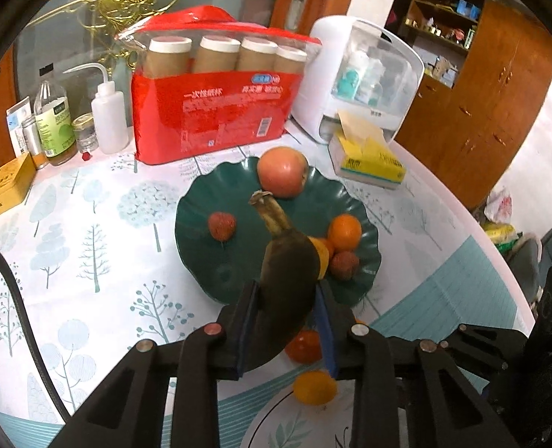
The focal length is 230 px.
proximity winner the surface at x=205, y=127 vs the surface at x=161, y=118 = surface at x=161, y=118
est. distance the surface at x=161, y=118 to the surface at x=302, y=207 (cm) = 23
camera-to-surface at x=302, y=207 distance (cm) = 31
the surface at x=291, y=36 depth from viewpoint (cm) = 28
the surface at x=307, y=221 depth (from camera) (cm) = 30
the surface at x=134, y=220 vs the surface at x=229, y=350 depth delta (cm) = 18
distance from the surface at x=205, y=127 to the surface at x=229, y=350 (cm) = 32
